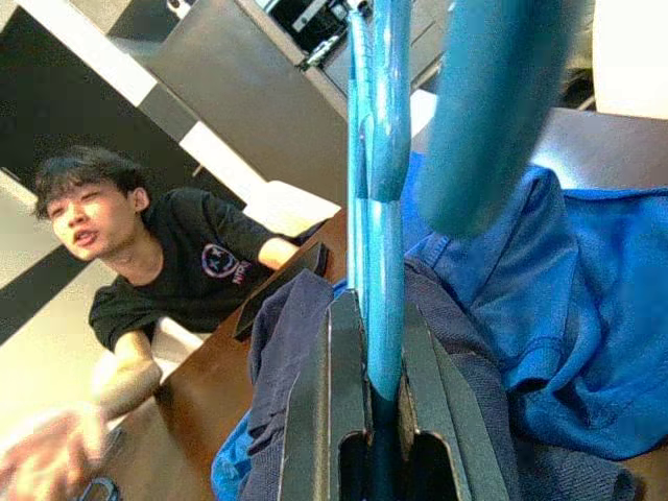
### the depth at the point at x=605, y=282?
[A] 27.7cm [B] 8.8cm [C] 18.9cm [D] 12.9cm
[C] 18.9cm

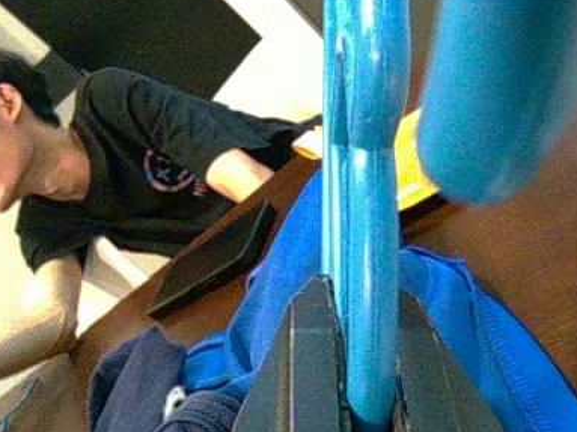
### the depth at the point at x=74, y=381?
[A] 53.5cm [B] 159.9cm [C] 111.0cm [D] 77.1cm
[D] 77.1cm

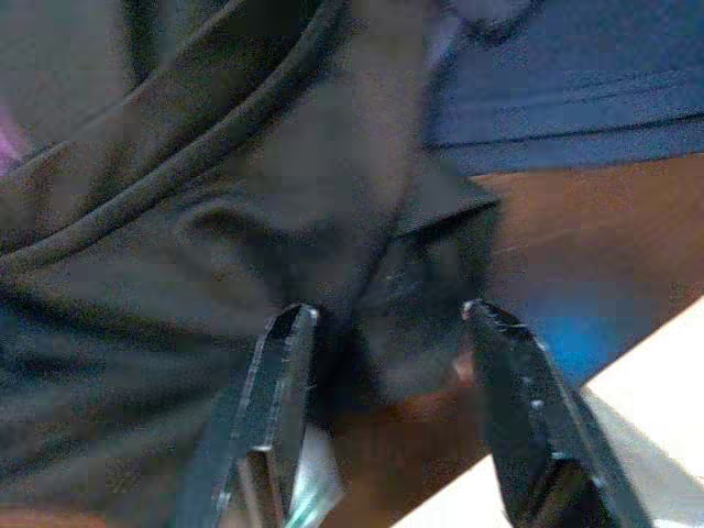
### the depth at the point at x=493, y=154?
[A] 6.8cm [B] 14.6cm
[B] 14.6cm

